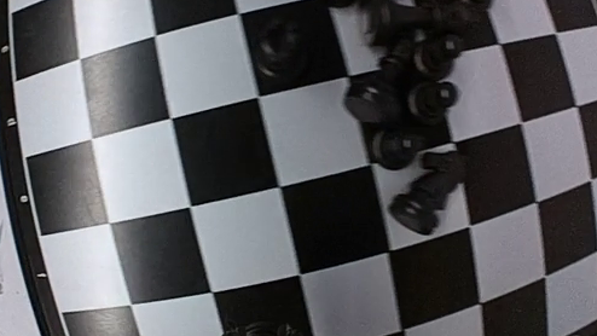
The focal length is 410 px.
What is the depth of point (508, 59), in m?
0.14
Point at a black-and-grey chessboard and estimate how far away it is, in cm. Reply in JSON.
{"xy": [197, 196], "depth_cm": 14.0}
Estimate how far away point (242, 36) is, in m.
0.14
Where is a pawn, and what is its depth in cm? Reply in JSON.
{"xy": [439, 93], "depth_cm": 11.7}
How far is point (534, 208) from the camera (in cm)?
13.3
